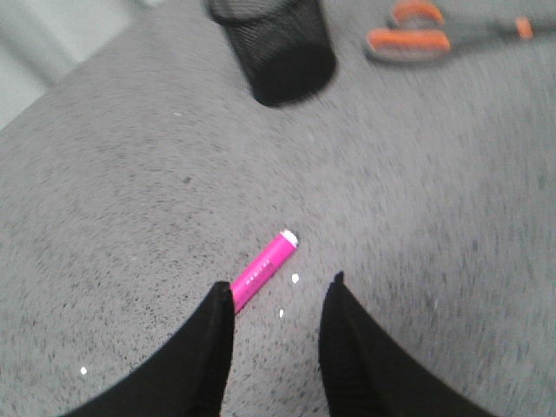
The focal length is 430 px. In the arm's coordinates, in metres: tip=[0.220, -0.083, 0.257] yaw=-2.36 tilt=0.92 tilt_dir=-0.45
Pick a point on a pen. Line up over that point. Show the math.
Pen: at (265, 268)
Spot straight below the gripper: (377, 373)
Offset right in the image ≈ -0.065 m
Offset up in the image ≈ 0.063 m
Image right, in the arm's axes = (cos(yaw), sin(yaw)) = (cos(-2.36), sin(-2.36)) = (-0.710, -0.704)
Image up, in the arm's axes = (-sin(yaw), cos(yaw)) = (0.704, -0.710)
Move = offset right × image right + offset up × image up = -0.065 × (-0.710, -0.704) + 0.063 × (0.704, -0.710) = (0.091, 0.001) m
Target = tip + move = (0.220, -0.083) + (0.091, 0.001) = (0.311, -0.082) m
Distance to move = √(0.091² + 0.001²) = 0.091 m
Lined up already (within 0.02 m)? 0.091 ≥ 0.02, so no
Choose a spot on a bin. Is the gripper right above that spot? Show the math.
Bin: at (282, 48)
Spot straight below the gripper: (377, 373)
Offset right in the image ≈ -0.040 m
Offset up in the image ≈ 0.216 m
Image right, in the arm's axes = (cos(yaw), sin(yaw)) = (cos(-2.36), sin(-2.36)) = (-0.710, -0.704)
Image up, in the arm's axes = (-sin(yaw), cos(yaw)) = (0.704, -0.710)
Move = offset right × image right + offset up × image up = -0.040 × (-0.710, -0.704) + 0.216 × (0.704, -0.710) = (0.180, -0.125) m
Target = tip + move = (0.220, -0.083) + (0.180, -0.125) = (0.400, -0.208) m
Distance to move = √(0.180² + (-0.125)²) = 0.219 m
Lined up (within 0.02 m)? 0.219 ≥ 0.02, so no
